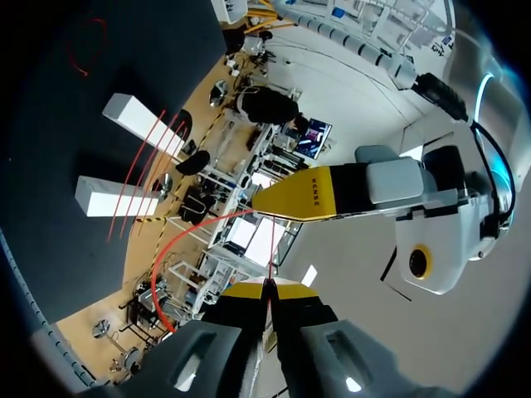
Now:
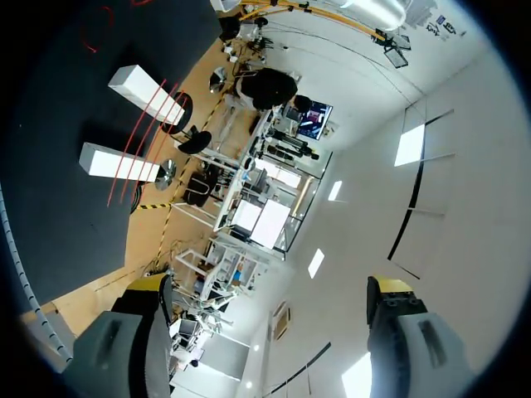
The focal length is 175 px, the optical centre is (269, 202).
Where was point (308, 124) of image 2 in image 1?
[306, 143]
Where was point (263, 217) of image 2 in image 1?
[257, 235]
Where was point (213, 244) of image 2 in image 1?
[206, 256]
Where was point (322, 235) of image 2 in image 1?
[315, 251]
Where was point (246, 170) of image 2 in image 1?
[243, 188]
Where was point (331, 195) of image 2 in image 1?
hidden
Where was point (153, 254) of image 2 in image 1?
[147, 266]
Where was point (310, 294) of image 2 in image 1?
hidden
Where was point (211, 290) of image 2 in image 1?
[203, 302]
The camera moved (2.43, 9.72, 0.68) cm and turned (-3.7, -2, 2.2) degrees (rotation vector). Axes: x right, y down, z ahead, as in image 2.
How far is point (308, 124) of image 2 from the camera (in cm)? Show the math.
Match in image 1: (306, 143)
Lens distortion: too large to triangulate
Estimated depth ≈ 231.3 cm
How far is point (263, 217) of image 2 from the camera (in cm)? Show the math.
Match in image 1: (257, 235)
Lens distortion: small
Corrected for the turn = (257, 235) rotated by (3.7, 2, -2.2) degrees = (264, 224)
Parallax in y = 224 - 217 = 7 px, too small to triangulate
Estimated depth ≈ 237.0 cm
